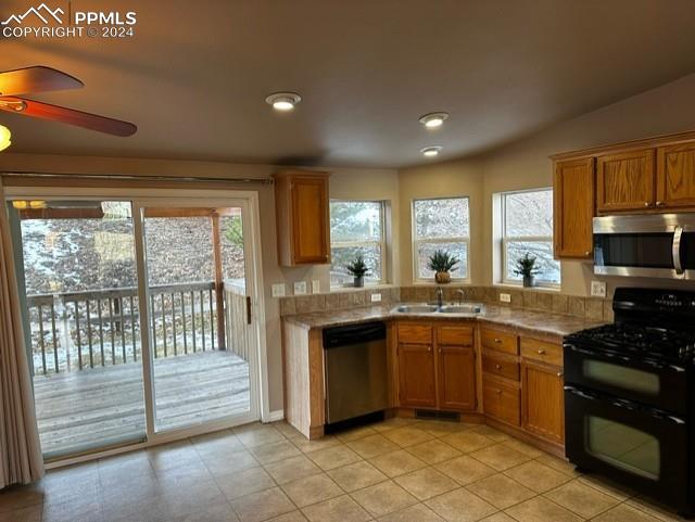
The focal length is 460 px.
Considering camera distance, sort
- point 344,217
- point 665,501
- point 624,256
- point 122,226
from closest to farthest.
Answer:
1. point 665,501
2. point 624,256
3. point 122,226
4. point 344,217

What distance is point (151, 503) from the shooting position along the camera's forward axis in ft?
9.56

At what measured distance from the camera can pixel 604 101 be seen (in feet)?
10.8

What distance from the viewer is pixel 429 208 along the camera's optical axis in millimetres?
4805

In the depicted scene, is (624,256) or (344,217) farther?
(344,217)

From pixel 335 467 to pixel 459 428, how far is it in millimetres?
1212

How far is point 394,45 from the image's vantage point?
212 cm

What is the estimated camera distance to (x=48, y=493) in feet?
10.1

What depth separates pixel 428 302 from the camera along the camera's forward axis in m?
4.71

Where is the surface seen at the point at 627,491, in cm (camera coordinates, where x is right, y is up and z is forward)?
(175, -144, 285)

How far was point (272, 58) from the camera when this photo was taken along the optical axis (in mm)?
2135

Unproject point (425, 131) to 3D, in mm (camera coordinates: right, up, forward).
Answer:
(604, 1006, 3555)

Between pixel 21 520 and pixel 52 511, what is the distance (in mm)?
161

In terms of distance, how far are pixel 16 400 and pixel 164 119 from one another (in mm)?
2114

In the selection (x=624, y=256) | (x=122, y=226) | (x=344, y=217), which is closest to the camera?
(x=624, y=256)

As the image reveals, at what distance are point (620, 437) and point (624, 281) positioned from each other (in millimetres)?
1166

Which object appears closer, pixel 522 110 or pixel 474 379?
pixel 522 110

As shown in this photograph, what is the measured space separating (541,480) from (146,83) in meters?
3.37

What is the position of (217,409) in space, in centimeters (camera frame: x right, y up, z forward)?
(-118, -135, 414)

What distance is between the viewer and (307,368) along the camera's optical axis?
3.78 m

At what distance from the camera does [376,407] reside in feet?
13.3

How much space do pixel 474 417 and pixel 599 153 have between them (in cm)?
235
